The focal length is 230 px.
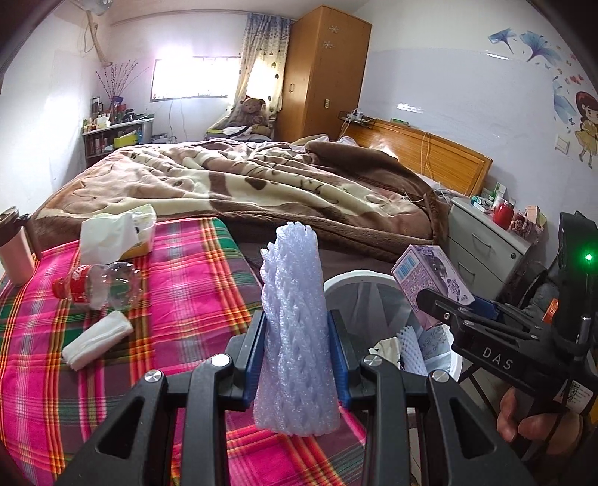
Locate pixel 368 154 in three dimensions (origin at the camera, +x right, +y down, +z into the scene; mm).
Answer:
(371, -528, 1049)

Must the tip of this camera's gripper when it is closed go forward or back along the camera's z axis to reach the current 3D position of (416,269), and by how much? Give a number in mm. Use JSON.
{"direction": "forward", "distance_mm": 48}

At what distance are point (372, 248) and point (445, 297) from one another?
0.518m

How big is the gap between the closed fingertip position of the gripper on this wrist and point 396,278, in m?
0.112

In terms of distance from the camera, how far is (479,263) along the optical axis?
0.708m

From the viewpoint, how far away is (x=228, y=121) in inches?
81.98

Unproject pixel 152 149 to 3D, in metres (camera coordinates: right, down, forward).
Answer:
(-0.919, -0.699, 1.149)

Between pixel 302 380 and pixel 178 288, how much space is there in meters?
0.254

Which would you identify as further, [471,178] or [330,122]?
[330,122]

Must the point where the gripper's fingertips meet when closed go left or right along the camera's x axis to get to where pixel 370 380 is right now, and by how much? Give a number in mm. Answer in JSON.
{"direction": "right", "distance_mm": 27}

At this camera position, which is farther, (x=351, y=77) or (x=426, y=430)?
(x=351, y=77)

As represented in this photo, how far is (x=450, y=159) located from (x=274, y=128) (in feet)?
6.554

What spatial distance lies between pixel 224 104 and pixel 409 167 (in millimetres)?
2055

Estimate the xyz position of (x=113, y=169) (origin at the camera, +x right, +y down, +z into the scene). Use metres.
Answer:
(-0.865, -0.419, 0.777)

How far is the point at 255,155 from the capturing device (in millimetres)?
987

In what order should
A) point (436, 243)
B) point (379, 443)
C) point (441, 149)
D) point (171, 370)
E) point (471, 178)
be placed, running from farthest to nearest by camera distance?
point (441, 149) → point (471, 178) → point (436, 243) → point (171, 370) → point (379, 443)

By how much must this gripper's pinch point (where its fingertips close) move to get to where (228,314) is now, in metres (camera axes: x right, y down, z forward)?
(-0.082, 0.035, 0.138)

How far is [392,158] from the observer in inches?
39.80

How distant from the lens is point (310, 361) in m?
0.095

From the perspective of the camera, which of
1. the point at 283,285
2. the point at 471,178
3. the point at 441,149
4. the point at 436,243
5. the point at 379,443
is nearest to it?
the point at 379,443

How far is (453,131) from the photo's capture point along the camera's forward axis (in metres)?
1.057

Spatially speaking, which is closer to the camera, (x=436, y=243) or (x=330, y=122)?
(x=436, y=243)

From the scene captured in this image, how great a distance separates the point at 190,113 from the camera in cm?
198.5

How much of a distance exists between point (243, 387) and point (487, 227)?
966 millimetres

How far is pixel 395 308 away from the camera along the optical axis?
382mm

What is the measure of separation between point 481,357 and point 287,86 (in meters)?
2.653

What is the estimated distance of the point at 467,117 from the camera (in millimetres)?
925
